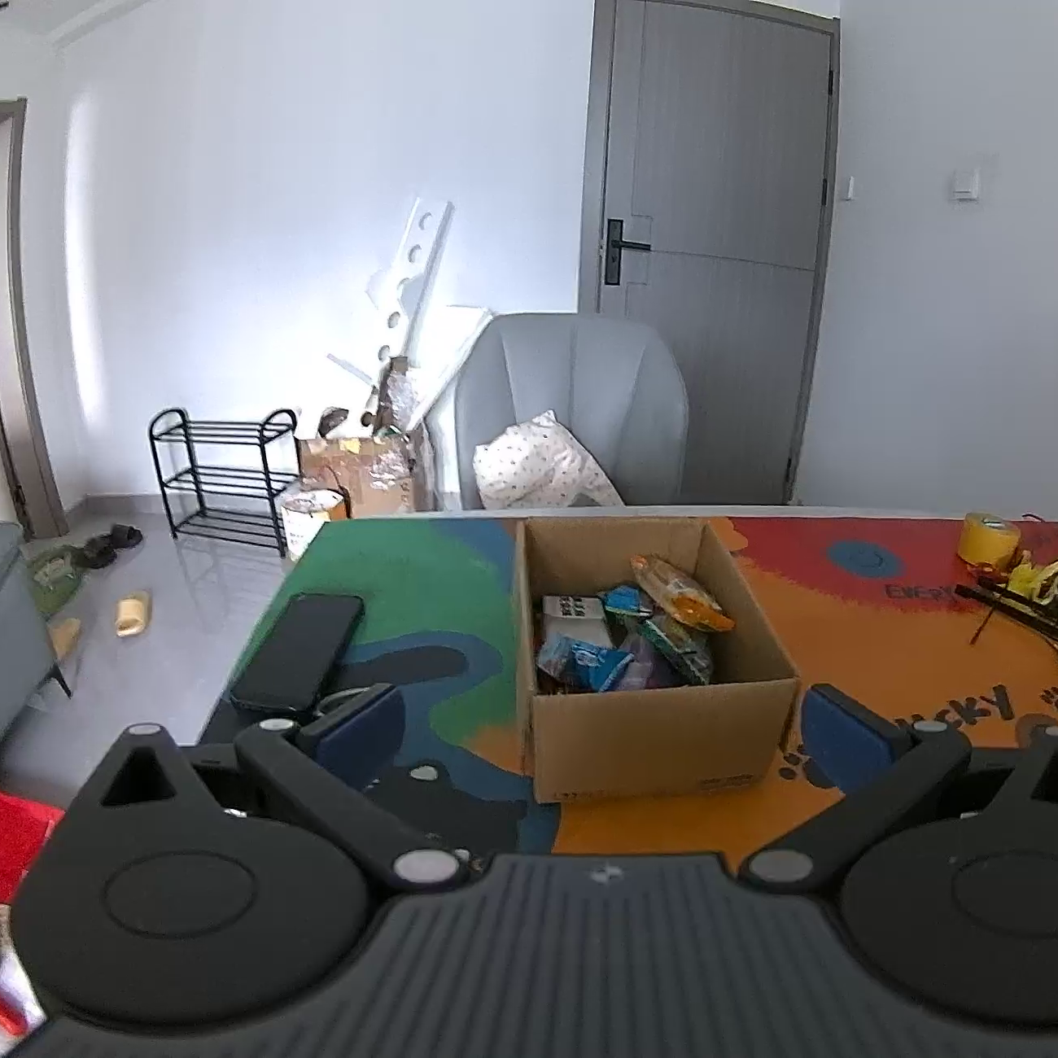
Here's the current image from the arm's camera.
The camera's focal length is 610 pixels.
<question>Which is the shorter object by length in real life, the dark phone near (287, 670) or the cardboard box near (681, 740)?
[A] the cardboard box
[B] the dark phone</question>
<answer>B</answer>
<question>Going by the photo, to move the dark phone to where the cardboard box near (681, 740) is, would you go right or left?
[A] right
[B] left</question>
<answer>A</answer>
